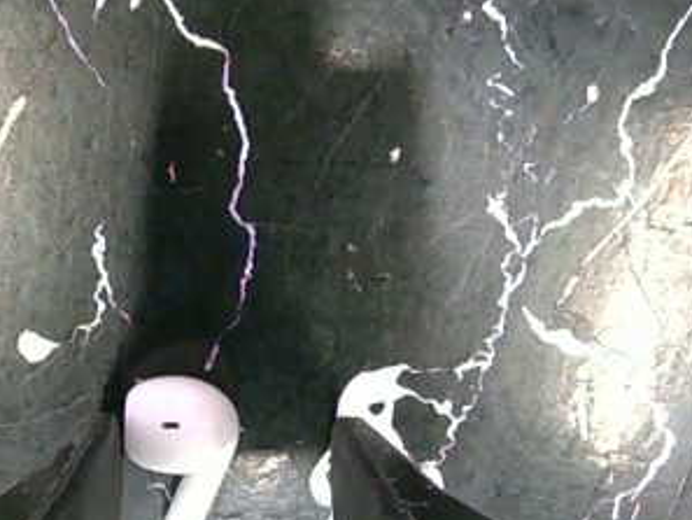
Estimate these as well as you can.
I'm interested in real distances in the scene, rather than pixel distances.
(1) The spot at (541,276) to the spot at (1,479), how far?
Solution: Close to 9.5 centimeters.
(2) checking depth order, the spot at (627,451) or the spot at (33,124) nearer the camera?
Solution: Closer: the spot at (33,124)
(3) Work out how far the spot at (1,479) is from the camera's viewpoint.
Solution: Depth: 14.7 centimeters.
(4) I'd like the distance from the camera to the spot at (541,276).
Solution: Maybe 14.9 centimeters.
